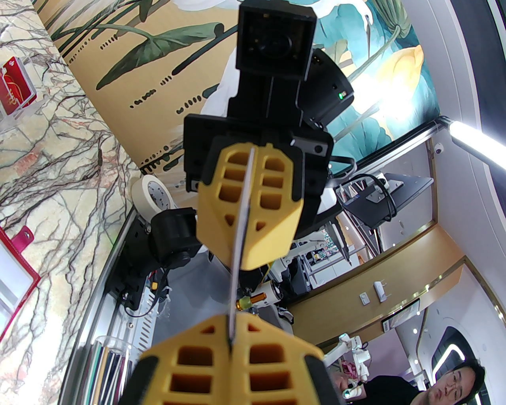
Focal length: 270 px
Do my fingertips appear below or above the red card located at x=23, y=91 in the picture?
below
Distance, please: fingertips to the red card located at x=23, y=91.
40.2 centimetres
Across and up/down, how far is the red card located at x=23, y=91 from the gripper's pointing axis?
left 28.9 centimetres / up 9.4 centimetres
